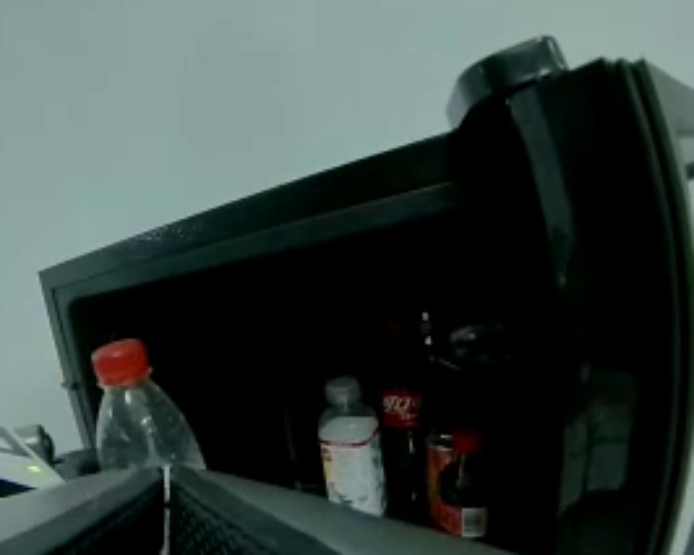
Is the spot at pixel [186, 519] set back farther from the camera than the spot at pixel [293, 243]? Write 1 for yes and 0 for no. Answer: 0
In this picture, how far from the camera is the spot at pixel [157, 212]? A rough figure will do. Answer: 65 centimetres
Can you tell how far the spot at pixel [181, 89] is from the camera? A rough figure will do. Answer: 62 centimetres
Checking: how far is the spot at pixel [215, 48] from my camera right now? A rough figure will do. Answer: 60 centimetres
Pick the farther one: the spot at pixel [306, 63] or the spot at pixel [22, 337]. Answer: the spot at pixel [22, 337]
